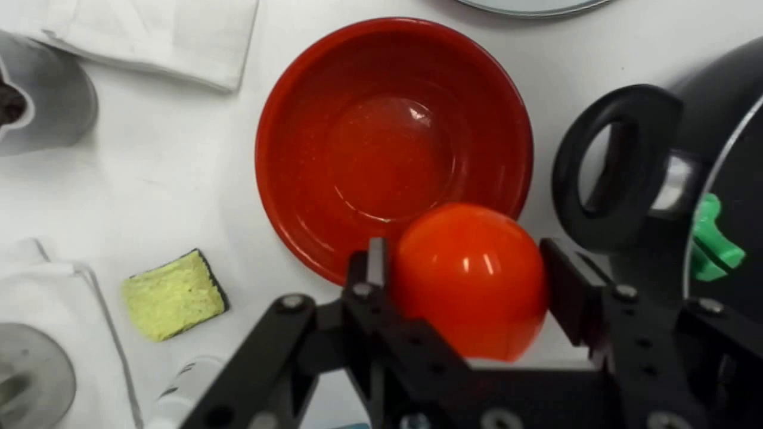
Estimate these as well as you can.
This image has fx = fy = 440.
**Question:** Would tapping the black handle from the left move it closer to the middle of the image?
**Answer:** no

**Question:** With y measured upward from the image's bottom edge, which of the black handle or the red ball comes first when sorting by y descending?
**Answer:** the black handle

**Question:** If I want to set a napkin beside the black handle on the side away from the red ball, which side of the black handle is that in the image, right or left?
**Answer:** right

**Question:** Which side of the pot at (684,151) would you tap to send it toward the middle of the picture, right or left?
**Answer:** right

